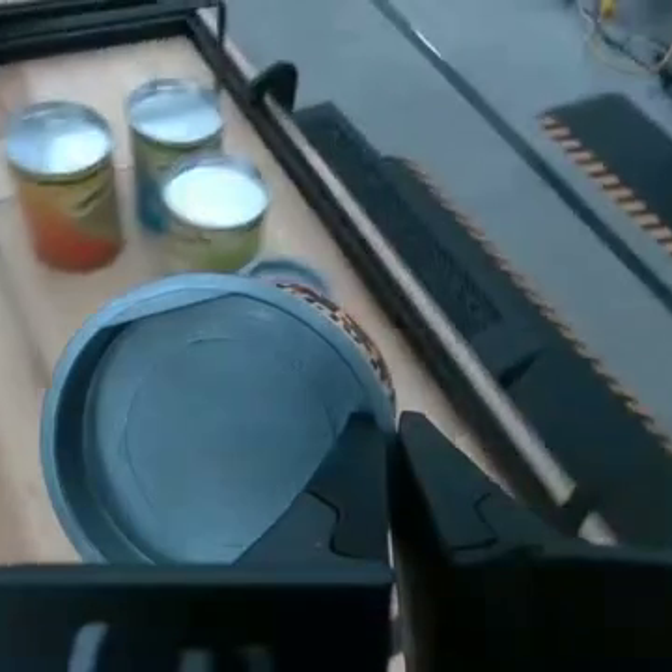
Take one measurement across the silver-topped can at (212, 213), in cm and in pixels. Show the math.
Physical size ≈ 6.2 cm
Edge pixels: (167, 213), (264, 213)
Size in the image = 264 - 167 = 97 px
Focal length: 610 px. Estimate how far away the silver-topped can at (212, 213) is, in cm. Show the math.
Depth = focal length * physical size / size in the image = 610 * 6.2 / 97 = 39.0 cm
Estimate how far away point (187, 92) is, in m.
0.458
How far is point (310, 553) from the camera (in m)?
0.060
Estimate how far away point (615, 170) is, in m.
2.299
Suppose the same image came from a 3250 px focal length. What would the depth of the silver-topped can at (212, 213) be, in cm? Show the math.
Depth = focal length * physical size / size in the image = 3250 * 6.2 / 97 = 207.7 cm
